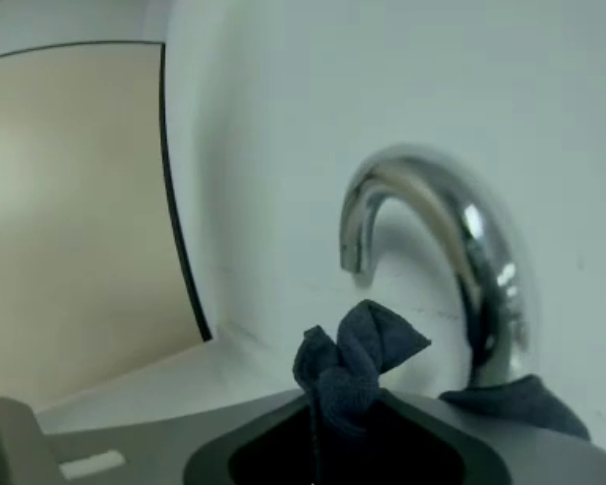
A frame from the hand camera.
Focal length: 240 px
Q1. Give me the range from the camera to point (290, 246). Measure in inches. Leave out the unit.
A1. 10.3

Q2. Give me the range from the camera to point (506, 79). Measure in inches. Leave out the unit.
A2. 3.2

Q3. Give me the range from the camera to point (447, 322). Measure in inches. Leave out the unit.
A3. 5.1

